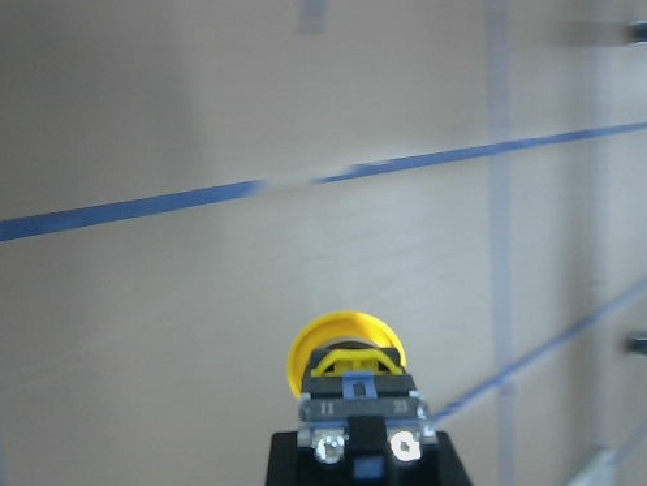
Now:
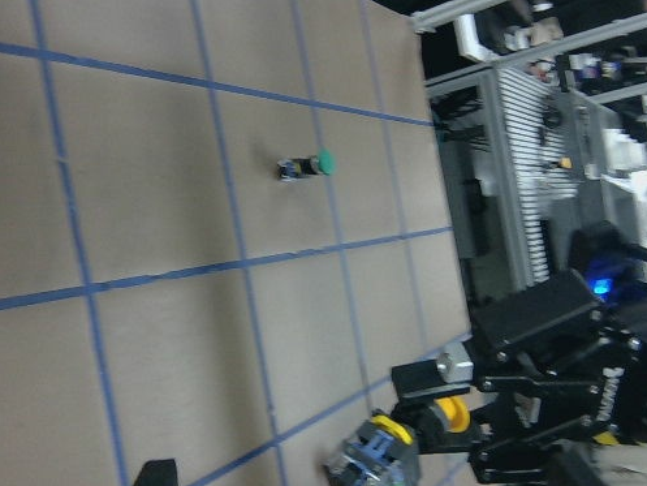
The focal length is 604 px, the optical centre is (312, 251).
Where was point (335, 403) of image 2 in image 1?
[642, 284]
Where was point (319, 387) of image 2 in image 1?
[634, 267]
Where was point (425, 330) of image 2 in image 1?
out of view
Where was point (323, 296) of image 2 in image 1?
[643, 173]
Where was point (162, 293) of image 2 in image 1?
[538, 158]
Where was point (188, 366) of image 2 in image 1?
[551, 234]
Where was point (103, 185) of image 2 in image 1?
[506, 38]
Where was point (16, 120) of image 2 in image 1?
out of view
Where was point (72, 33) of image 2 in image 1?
out of view
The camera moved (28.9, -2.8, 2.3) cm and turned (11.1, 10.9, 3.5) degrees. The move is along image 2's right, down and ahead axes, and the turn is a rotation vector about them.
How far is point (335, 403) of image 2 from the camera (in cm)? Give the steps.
In image 1: (642, 284)
Lens distortion: small
Corrected for the turn = (642, 284) rotated by (-11.1, -10.9, -3.5) degrees = (516, 381)
Shift in x = 516 - 335 = 181 px
Pixels from centre = 516 - 312 = 204 px
Depth = (focal length × move right - pixels from centre × move ahead) / shift = (604 × 28.9 - 204 × 2.3) / 181 = (17455.6 - 469.2) / 181 = 16986.4 / 181 = 93.8 cm
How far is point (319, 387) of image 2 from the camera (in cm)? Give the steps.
In image 1: (634, 267)
Lens distortion: small
Corrected for the turn = (634, 267) rotated by (-11.1, -10.9, -3.5) degrees = (507, 365)
Shift in x = 507 - 319 = 188 px
Pixels from centre = 507 - 312 = 195 px
Depth = (focal length × move right - pixels from centre × move ahead) / shift = (604 × 28.9 - 195 × 2.3) / 188 = (17455.6 - 448.5) / 188 = 17007.1 / 188 = 90.5 cm
